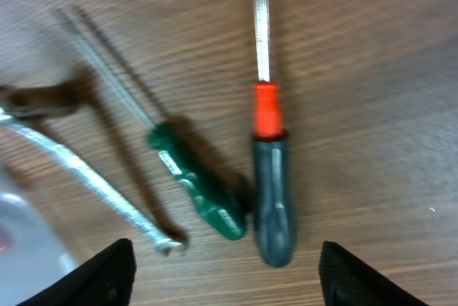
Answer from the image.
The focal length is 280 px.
What is the Euclidean distance from the gripper fingertips to the green-handled screwdriver near (218, 206)?
=> Looks like 0.043 metres.
